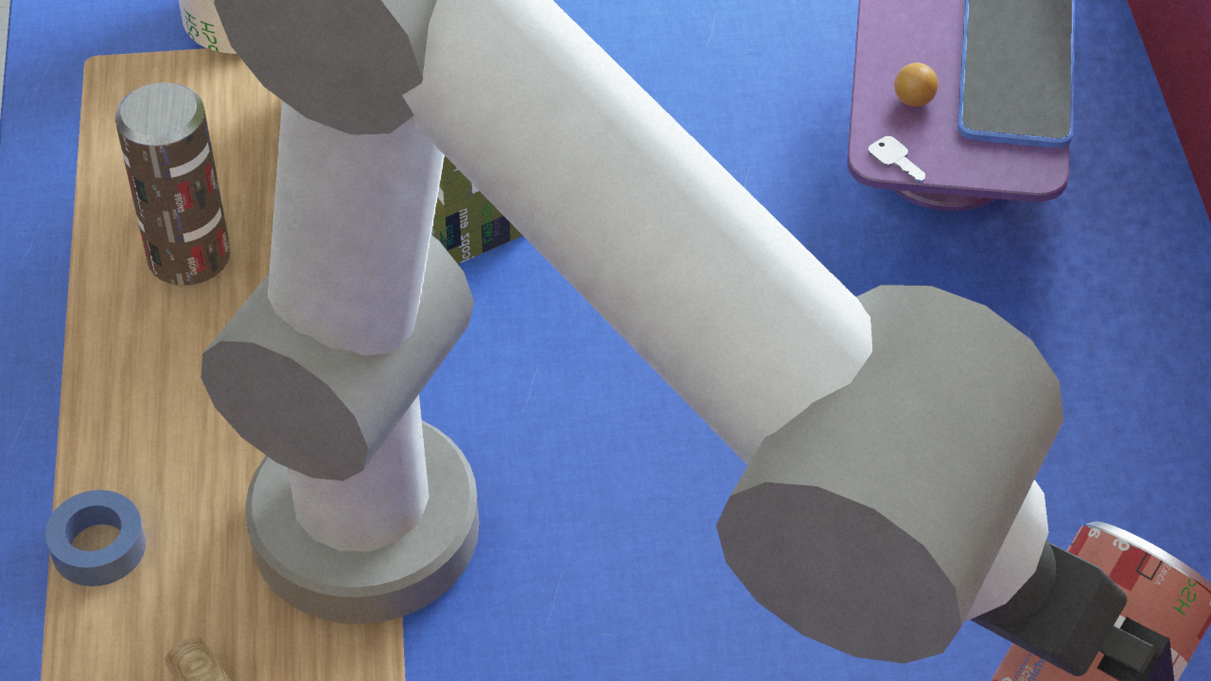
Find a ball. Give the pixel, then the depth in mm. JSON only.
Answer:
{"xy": [916, 84], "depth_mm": 1426}

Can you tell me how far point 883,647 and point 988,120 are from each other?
60.6 centimetres

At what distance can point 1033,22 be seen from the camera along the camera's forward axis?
4.868 ft

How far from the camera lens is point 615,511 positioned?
1.353 m

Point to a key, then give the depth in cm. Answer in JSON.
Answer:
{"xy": [894, 157], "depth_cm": 141.3}

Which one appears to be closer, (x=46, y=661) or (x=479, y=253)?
(x=46, y=661)

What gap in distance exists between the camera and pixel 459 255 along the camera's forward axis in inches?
57.90

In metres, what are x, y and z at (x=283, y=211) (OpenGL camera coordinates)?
(-0.152, 0.061, -1.092)

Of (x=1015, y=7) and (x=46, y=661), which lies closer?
(x=46, y=661)

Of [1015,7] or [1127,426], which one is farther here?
[1015,7]

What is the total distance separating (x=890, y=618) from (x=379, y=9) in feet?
1.020

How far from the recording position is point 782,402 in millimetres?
880

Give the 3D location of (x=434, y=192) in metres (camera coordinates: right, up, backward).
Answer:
(-0.080, 0.069, -1.086)

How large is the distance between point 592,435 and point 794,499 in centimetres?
54.4

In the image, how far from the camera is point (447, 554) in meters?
1.293

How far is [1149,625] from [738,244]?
1.005 feet

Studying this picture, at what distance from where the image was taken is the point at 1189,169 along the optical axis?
5.023 feet

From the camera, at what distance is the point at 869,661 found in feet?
4.224

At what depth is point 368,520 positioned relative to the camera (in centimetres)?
127.0
